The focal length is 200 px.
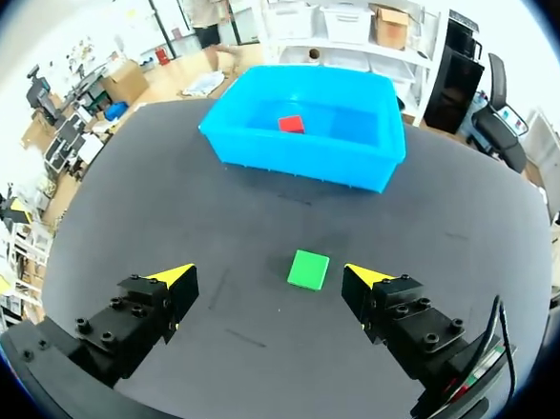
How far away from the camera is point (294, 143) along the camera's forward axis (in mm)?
188

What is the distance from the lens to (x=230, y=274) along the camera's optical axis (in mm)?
198

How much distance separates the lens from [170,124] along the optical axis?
336 millimetres

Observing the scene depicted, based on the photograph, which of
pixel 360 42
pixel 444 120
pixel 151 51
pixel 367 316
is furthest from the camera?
pixel 151 51

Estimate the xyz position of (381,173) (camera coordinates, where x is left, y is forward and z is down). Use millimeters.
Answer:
(-103, 185, -35)

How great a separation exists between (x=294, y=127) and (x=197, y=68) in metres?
2.428

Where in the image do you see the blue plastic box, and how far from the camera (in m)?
[300,157], 0.207 m

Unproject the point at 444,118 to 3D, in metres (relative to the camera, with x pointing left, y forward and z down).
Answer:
(-1.292, 1.064, -0.688)

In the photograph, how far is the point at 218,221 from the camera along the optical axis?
8.96 inches

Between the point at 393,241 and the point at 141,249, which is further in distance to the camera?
the point at 141,249

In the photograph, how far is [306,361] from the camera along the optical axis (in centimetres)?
14.9

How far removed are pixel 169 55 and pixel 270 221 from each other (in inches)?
165.69

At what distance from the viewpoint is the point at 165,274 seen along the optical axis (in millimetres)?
81

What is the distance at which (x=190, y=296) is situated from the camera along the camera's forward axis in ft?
0.292

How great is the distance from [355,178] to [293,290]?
0.439 ft

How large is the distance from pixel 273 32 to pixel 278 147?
1230mm

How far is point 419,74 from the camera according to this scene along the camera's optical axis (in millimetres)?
959

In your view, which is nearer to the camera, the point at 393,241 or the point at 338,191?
the point at 393,241
